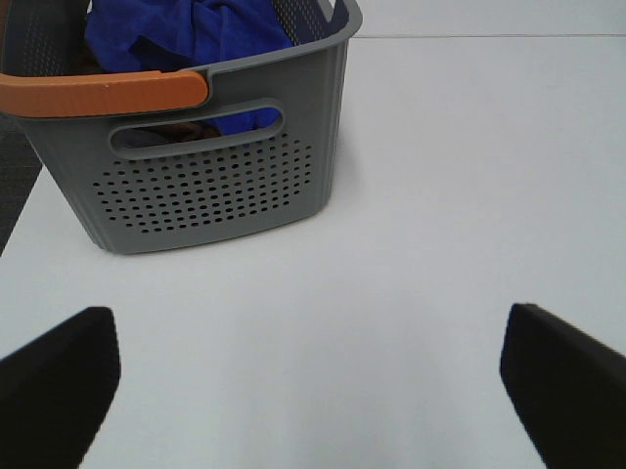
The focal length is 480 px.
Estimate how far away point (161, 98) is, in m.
0.300
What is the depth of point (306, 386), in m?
0.363
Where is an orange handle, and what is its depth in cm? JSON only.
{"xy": [97, 94], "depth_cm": 29.1}
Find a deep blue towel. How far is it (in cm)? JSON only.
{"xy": [196, 31], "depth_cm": 54.6}
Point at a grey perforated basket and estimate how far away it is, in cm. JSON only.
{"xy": [206, 187], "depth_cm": 38.6}
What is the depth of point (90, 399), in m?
0.106
